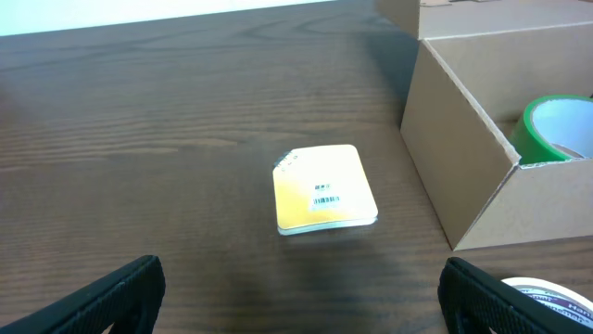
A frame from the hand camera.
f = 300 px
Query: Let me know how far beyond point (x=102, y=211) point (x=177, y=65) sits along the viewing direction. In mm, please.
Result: 159 millimeters
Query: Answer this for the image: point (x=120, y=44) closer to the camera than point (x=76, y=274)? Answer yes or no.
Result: No
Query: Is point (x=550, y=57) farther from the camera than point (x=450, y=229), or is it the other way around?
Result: Point (x=550, y=57)
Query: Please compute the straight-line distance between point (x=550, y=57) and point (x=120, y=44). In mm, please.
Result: 565 millimeters
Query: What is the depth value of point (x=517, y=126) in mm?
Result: 241 millimeters
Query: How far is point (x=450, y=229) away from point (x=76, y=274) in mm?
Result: 290 millimeters
